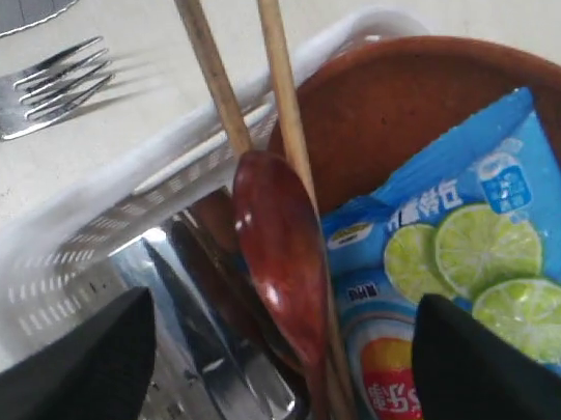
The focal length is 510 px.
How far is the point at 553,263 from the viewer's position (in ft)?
0.430

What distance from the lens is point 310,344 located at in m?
0.140

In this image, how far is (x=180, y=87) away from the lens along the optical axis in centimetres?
22.4

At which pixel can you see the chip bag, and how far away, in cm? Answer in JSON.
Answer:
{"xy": [449, 272], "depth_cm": 14.3}

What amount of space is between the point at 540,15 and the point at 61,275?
250mm

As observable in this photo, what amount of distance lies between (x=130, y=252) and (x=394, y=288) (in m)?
0.082

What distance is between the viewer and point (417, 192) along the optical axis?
150 millimetres

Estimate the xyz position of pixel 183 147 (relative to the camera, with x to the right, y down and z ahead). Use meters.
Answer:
(-0.028, -0.018, 0.148)

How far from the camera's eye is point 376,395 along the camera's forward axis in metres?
0.173

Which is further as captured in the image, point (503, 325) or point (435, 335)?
point (503, 325)

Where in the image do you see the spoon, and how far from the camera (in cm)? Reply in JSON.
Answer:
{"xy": [278, 245], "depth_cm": 12.6}

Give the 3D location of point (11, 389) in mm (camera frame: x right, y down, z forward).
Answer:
(-38, 25, 72)

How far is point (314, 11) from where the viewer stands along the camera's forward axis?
0.237 meters

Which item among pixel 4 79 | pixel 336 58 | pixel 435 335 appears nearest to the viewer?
pixel 435 335

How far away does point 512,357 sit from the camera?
0.090 metres

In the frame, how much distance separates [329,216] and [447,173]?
0.048 meters

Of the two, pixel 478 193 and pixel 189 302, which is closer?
pixel 478 193

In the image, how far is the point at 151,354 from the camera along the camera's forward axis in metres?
0.107

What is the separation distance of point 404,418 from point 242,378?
54mm
